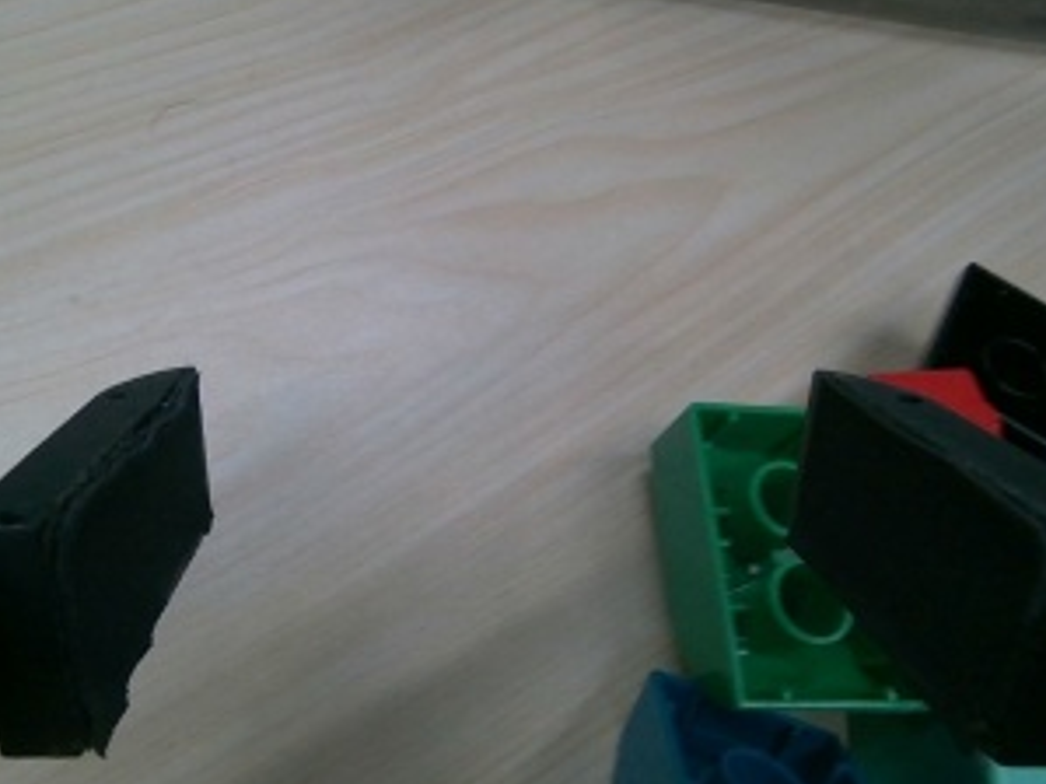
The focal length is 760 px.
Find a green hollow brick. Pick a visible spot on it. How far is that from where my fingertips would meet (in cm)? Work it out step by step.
Where the fingertips would meet: pixel (497, 425), depth: about 11.4 cm
Green hollow brick: pixel (774, 649), depth: about 11.4 cm
Forward = object depth - fingertip depth = 11.4 - 11.4 = 0.0 cm
Right of the fingertips: about 4.2 cm
Down from the fingertips: about 3.4 cm
Straight-line distance = sqrt(forward^2 + right^2 + down^2) = sqrt(0.0^2 + 4.2^2 + 3.4^2) = 5.4 cm
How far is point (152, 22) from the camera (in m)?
0.19
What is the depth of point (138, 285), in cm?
15.5
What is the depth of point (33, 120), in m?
0.17
